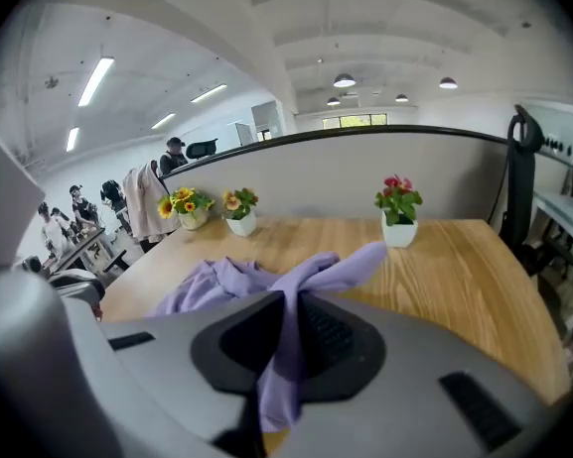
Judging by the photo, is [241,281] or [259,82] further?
[259,82]

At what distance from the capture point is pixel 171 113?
348.3 cm

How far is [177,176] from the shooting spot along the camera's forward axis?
60.2 centimetres

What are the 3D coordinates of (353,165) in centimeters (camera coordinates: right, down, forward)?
(22.8, -21.7, 45.8)

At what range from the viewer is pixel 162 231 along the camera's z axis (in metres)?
0.904

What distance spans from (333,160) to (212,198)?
0.530 m

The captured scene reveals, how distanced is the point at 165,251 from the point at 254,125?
195.13 inches

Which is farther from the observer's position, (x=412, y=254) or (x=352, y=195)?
(x=352, y=195)

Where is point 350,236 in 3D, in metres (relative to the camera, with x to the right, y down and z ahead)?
(0.164, 0.021, 0.369)

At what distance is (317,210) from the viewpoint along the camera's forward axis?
0.568 m

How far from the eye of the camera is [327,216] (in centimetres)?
57.2

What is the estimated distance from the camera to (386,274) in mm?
253

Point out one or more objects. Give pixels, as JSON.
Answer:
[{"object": "shirt", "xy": [289, 350]}]

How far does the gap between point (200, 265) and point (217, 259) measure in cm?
5.4

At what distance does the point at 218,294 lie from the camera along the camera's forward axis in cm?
26.2

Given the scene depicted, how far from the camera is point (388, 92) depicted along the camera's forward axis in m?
3.451

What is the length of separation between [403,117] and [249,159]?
263.65 inches

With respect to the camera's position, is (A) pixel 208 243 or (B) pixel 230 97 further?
(B) pixel 230 97
